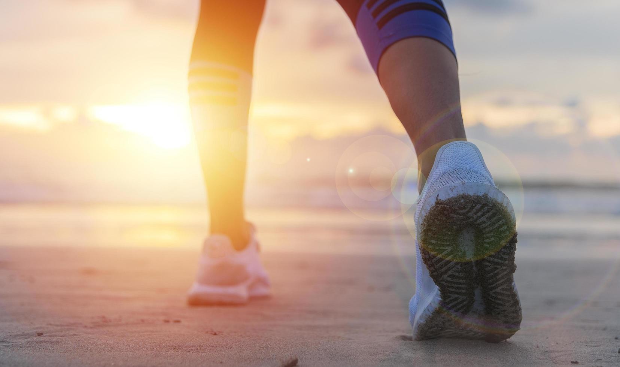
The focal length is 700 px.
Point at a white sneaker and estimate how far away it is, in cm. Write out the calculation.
Location: (463, 253)
Edge pixels: (459, 141), (467, 336)
Apparent span = sqrt((467 - 459)^2 + (336 - 141)^2) = 195 px
True span ≈ 18.5 cm
Depth = focal length * true span / apparent span = 700 * 18.5 / 195 = 66.4 cm
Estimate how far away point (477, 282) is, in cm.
66.9
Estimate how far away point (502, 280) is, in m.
0.660
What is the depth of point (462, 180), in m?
0.650
